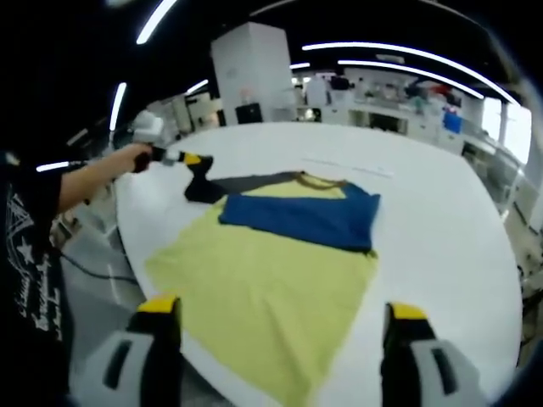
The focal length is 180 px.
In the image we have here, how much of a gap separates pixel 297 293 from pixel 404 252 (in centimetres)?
18.8

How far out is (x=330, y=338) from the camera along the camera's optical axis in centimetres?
16.7

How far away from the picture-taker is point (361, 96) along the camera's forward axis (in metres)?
3.71

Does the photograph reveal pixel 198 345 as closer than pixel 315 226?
Yes

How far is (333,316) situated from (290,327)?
0.05 m

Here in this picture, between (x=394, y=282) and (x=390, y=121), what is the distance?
10.863 ft

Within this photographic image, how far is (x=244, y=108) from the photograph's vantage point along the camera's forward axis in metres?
2.29

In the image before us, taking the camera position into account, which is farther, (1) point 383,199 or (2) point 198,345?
(1) point 383,199

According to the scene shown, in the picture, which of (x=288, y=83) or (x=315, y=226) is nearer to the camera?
(x=315, y=226)

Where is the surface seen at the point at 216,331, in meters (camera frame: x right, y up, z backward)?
(-0.081, -0.146, -0.190)

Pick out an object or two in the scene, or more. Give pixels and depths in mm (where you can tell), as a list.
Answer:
- white pillar (250, 76): 2055 mm
- bunched dark sleeve (222, 185): 496 mm
- yellow shirt (263, 280): 246 mm
- white table (441, 220)

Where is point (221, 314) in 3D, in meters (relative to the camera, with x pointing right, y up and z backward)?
(-0.077, -0.129, -0.209)

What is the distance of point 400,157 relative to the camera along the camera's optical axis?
0.53m

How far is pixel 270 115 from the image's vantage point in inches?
97.57

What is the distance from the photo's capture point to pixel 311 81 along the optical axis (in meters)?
1.84

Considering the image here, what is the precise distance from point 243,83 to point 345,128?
2253 mm

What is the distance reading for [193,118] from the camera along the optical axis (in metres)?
4.78

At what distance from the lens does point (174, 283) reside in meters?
0.25
